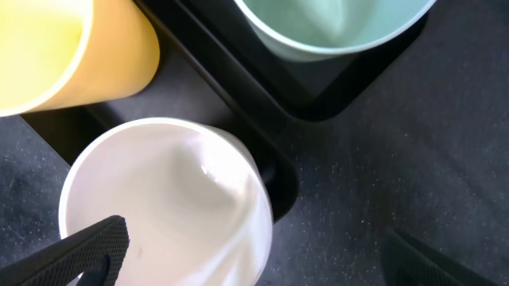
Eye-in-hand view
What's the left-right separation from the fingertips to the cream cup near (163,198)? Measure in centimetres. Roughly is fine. For the cream cup near (163,198): 5 cm left.
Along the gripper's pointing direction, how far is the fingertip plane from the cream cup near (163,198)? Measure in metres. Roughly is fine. I'd say 0.05 m.
